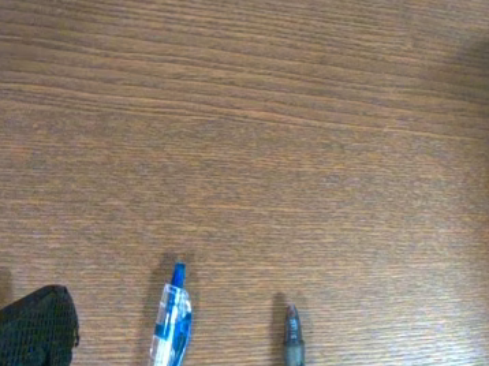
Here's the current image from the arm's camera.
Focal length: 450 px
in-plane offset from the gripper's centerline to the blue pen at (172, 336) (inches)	2.2 left; 3.7 down
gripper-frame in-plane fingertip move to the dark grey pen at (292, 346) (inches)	0.1 left; 4.3 down
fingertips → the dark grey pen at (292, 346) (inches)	5.4
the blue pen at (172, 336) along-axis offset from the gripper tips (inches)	2.9
